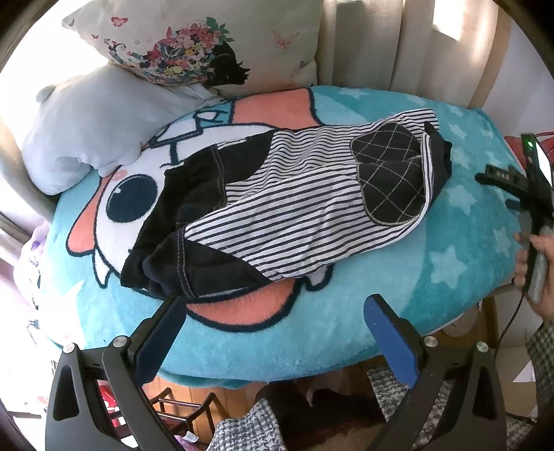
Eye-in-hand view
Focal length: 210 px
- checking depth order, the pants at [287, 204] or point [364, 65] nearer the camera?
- the pants at [287, 204]
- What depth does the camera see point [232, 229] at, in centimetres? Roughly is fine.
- 18 cm
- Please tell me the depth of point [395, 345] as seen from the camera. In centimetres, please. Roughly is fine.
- 7 cm
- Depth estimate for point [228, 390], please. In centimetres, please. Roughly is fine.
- 74 cm
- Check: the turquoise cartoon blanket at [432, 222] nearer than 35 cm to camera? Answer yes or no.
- yes
